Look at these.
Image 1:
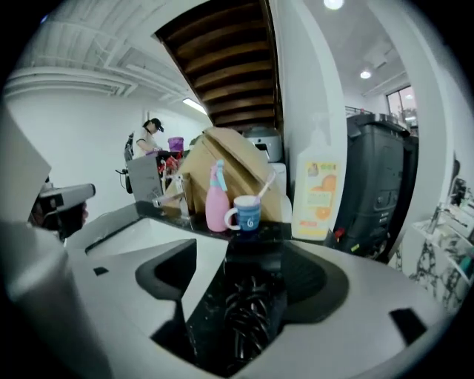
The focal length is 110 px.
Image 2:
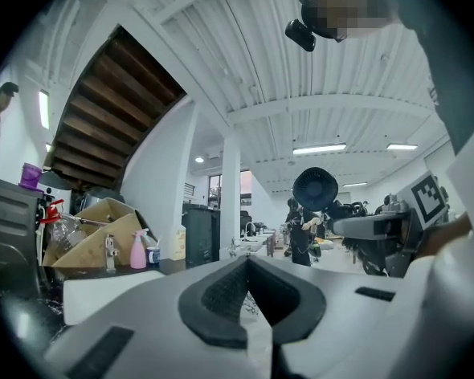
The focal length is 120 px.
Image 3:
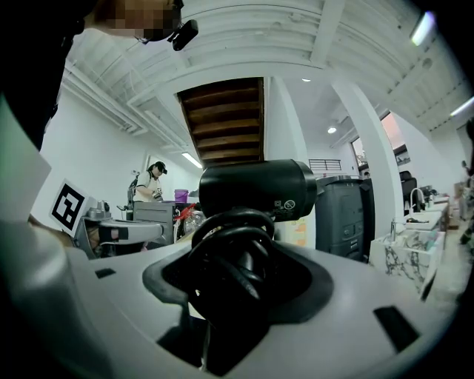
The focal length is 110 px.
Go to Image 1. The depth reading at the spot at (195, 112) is 3.06 metres.
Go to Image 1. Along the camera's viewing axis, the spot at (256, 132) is 1.21 metres out.
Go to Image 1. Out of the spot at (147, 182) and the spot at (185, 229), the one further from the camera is the spot at (147, 182).
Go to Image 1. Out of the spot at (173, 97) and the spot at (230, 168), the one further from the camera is the spot at (173, 97).
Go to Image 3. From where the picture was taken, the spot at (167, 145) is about 2.52 metres away.
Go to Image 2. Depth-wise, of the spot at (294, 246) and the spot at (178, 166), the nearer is the spot at (178, 166).
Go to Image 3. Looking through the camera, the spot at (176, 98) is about 1.27 metres away.
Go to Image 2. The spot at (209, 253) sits 1.47 metres from the camera.
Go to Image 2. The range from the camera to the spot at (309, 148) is 2.09 metres.
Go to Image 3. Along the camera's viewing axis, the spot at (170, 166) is 2.92 metres out.
